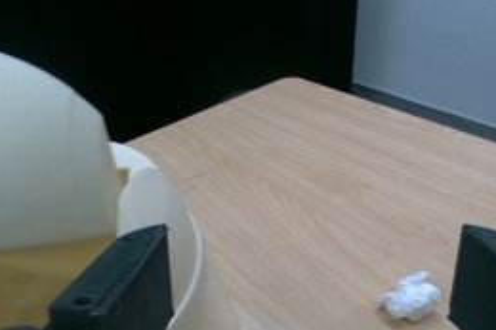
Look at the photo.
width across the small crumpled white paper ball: 0.04 m.
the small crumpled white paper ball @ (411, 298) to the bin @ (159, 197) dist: 0.20 m.
